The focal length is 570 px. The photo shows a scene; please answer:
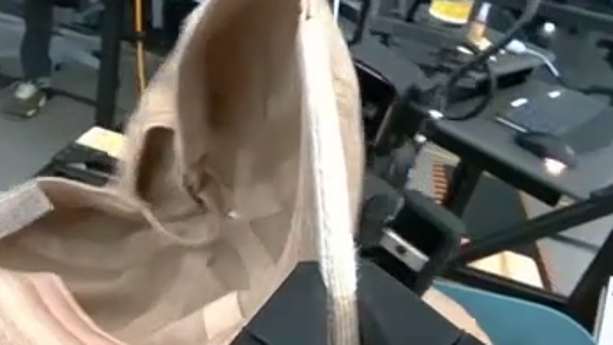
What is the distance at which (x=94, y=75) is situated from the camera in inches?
124.89

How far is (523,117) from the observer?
1.307 meters

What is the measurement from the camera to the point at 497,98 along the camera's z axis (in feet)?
4.637

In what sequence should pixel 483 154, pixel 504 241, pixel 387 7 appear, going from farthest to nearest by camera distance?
pixel 483 154 → pixel 504 241 → pixel 387 7

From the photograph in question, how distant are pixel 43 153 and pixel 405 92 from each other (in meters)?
2.495

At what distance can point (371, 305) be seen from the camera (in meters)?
0.084

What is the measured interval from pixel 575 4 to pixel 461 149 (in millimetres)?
2781

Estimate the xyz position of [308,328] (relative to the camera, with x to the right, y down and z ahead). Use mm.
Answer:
(0, 21, 75)

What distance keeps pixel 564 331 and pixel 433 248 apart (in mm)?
366

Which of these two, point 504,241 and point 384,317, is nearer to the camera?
point 384,317

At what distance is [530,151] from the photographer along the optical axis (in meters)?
1.187

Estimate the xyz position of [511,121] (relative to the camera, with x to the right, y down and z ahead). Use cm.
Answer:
(44.6, -11.1, 128.6)

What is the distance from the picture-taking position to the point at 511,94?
4.754 ft

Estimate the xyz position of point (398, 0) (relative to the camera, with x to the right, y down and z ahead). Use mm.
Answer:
(89, -167, 571)

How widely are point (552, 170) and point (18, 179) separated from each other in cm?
202.7

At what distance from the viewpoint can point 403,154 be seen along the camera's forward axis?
371 millimetres

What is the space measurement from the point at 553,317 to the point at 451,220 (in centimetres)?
36.0

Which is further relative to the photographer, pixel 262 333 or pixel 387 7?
pixel 387 7

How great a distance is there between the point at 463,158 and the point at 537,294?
17.23 inches

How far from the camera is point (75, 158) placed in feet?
2.708

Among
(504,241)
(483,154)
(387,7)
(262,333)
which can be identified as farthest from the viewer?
(483,154)

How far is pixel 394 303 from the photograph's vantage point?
8.5 centimetres
